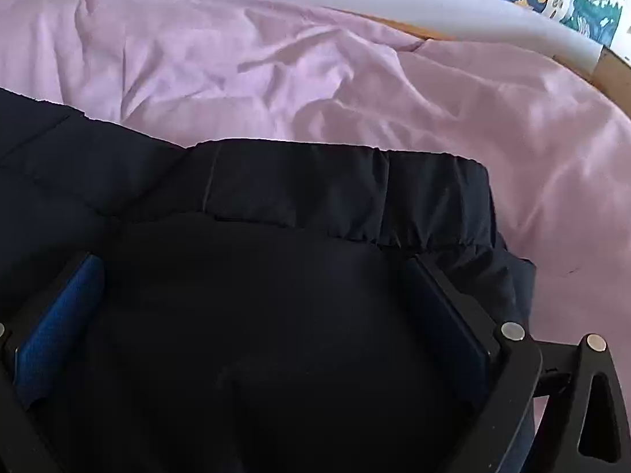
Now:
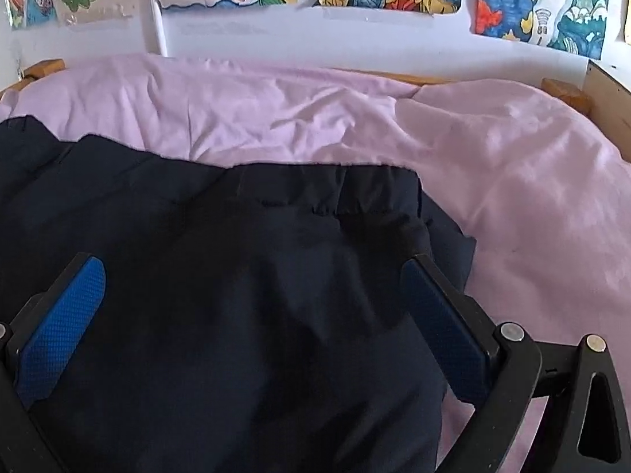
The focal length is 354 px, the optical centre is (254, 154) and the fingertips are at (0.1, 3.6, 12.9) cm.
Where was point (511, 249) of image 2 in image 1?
[572, 269]
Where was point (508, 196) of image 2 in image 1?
[563, 195]
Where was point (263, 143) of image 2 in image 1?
[226, 91]
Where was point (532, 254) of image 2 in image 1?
[595, 276]
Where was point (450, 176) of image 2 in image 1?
[487, 159]
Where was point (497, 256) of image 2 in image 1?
[557, 278]
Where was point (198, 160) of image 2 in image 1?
[134, 119]
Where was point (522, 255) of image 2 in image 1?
[585, 277]
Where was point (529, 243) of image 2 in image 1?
[592, 261]
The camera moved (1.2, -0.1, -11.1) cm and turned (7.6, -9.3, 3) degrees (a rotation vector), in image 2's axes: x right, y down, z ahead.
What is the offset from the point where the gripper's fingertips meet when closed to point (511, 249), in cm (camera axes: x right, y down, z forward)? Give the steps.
Same point in image 1: (572, 269)
Lens distortion: too large to triangulate
Estimated depth ≈ 19.9 cm
Right of the camera ≈ 18.5 cm
Down from the camera ≈ 6.9 cm
From the fingertips = (right, down, depth) − fingertips = (18.5, 6.9, 19.9) − (0.1, 3.6, 12.9) = (18.4, 3.3, 7.0) cm
Is that point where the fingertips would close? no
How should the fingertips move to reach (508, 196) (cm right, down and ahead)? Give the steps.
Same point in image 1: (563, 195)
Lens distortion: too large to triangulate
Estimated depth ≈ 22.7 cm
Right of the camera ≈ 20.2 cm
Down from the camera ≈ 3.4 cm
From the fingertips = (right, down, depth) − fingertips = (20.2, 3.4, 22.7) − (0.1, 3.6, 12.9) = (20.1, -0.2, 9.8) cm
Is that point where the fingertips would close? no
